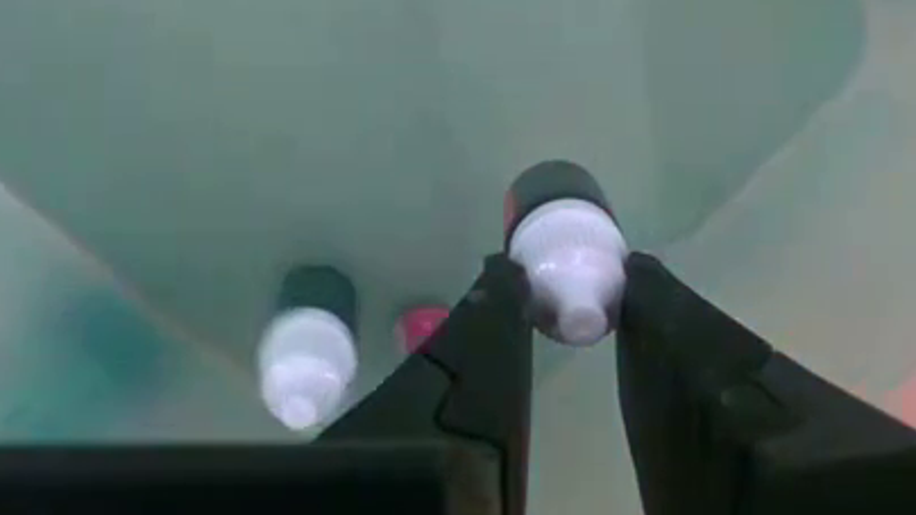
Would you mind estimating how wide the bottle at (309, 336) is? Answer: 1.8 cm.
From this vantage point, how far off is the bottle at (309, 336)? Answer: 13.9 cm.
